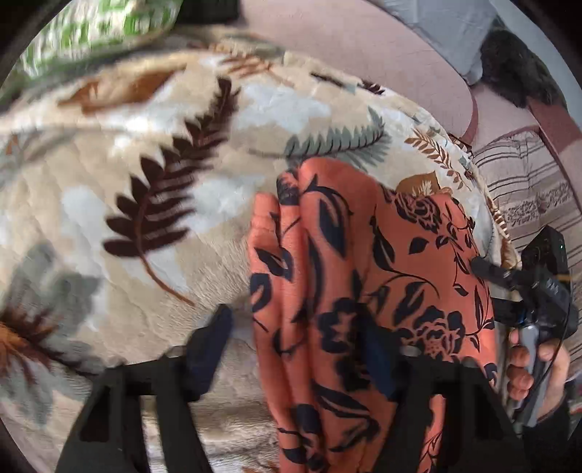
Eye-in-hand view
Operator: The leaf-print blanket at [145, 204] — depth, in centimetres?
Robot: Maybe 12.3 cm.
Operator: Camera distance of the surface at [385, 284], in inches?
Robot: That's 4.6 in.
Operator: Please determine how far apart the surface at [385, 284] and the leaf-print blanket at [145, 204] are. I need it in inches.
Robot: My estimate is 6.2 in.
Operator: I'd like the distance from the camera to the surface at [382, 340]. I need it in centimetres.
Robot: It's 8.2 cm away.
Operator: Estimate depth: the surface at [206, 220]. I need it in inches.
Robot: Somewhere near 5.4 in.
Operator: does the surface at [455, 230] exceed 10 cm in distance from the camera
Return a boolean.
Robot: True
